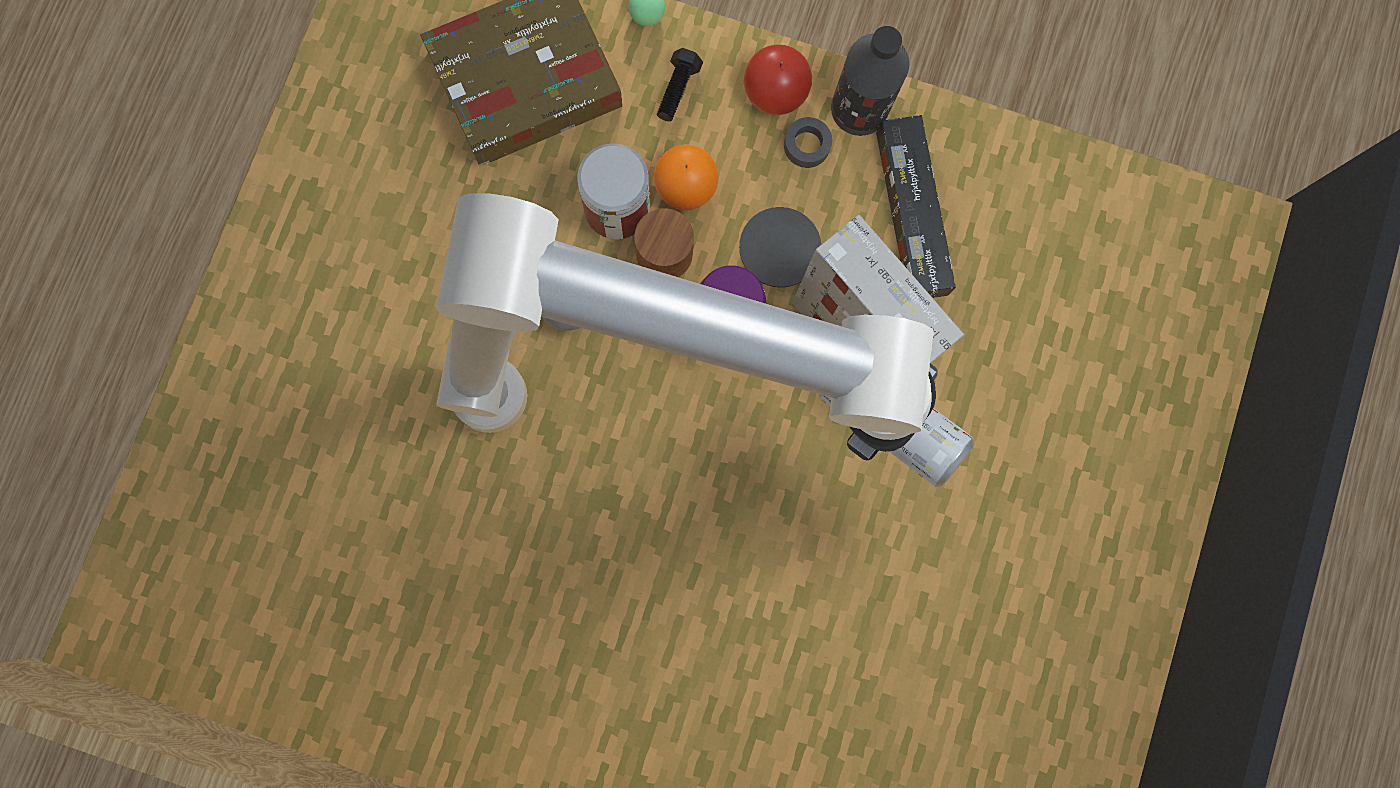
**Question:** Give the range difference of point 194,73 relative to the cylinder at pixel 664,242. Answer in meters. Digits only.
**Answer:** 0.79

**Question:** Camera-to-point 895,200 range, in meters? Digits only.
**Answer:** 1.32

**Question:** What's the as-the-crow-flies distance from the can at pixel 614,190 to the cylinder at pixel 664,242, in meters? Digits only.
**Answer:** 0.08

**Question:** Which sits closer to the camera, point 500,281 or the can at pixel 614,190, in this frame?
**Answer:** point 500,281

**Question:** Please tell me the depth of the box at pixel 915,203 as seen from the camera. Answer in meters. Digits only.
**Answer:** 1.31

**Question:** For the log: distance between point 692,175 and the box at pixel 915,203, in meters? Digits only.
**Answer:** 0.25

